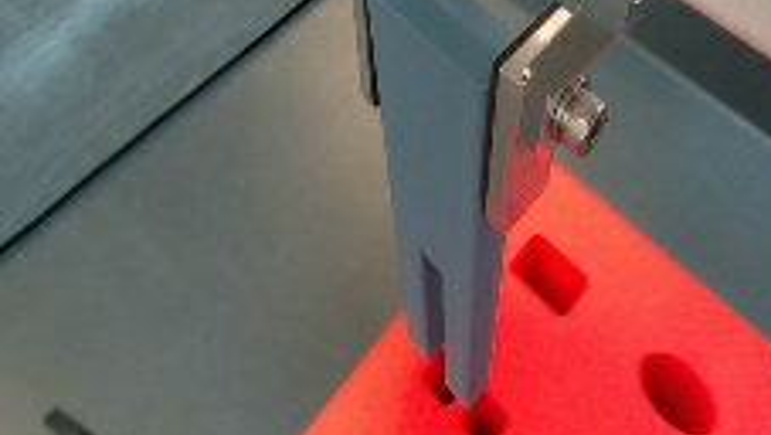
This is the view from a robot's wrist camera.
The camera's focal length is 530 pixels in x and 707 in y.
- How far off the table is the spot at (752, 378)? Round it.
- 2in.
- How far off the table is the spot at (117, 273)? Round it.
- 0in.
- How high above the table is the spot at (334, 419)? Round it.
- 2in.
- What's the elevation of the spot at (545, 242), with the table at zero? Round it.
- 2in.
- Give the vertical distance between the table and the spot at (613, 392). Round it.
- 2in.
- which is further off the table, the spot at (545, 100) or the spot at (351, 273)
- The spot at (545, 100).
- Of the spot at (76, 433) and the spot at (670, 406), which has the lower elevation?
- The spot at (670, 406).
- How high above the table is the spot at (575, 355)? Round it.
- 2in.
